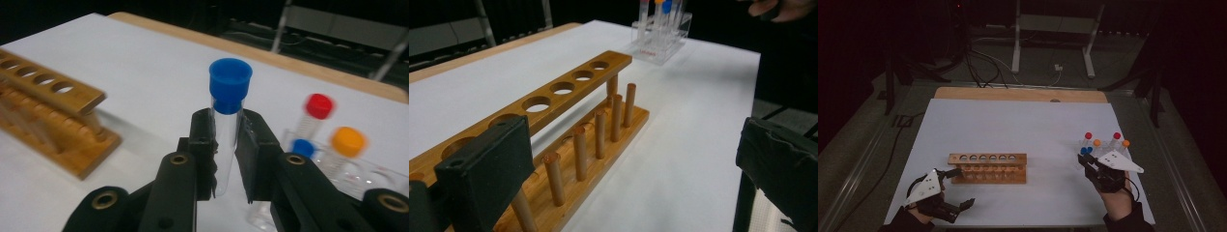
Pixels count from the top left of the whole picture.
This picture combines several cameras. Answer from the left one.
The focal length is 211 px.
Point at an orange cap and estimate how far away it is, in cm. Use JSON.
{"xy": [347, 141], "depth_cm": 14.4}
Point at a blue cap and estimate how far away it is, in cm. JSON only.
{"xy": [302, 147], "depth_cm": 14.4}
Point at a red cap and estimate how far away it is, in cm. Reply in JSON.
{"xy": [317, 106], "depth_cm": 16.2}
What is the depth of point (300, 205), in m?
0.053
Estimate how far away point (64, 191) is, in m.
0.231
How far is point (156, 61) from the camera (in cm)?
43.6
